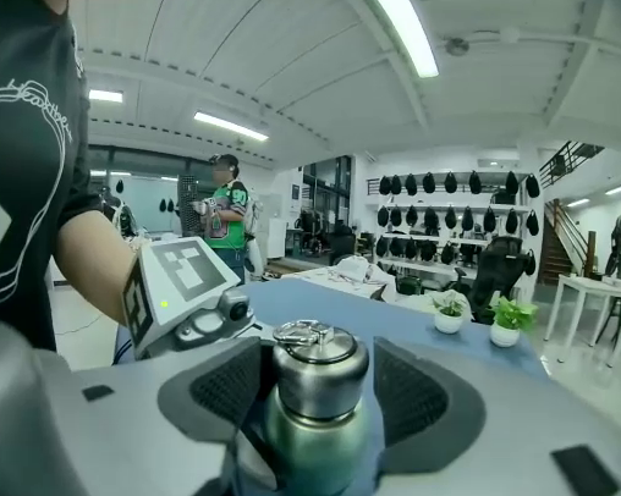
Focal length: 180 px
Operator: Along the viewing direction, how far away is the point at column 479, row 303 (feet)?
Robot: 4.3 ft
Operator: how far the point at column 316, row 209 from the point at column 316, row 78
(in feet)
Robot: 11.8 ft
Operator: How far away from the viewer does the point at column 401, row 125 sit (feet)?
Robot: 8.3 ft
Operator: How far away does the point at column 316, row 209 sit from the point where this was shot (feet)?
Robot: 17.2 ft
